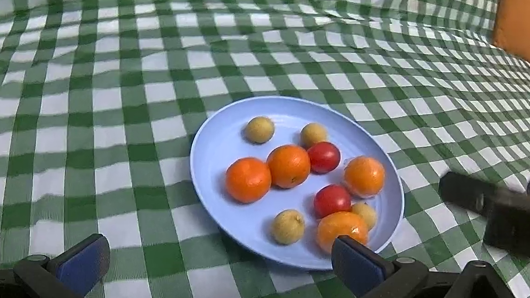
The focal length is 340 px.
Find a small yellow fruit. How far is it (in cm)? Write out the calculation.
Location: (287, 229)
Edge pixels: (288, 209), (288, 244)
Size in the image = 244 - 209 = 35 px
Physical size ≈ 2.8 cm
Depth = focal length · physical size / size in the image = 340 · 2.8 / 35 = 27.2 cm
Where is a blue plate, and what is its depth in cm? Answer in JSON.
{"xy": [220, 141], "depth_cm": 32.6}
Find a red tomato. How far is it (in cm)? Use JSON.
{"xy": [333, 197], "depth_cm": 27.5}
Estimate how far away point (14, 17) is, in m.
0.472
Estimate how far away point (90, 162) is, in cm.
30.5
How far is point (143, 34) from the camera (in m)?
0.473
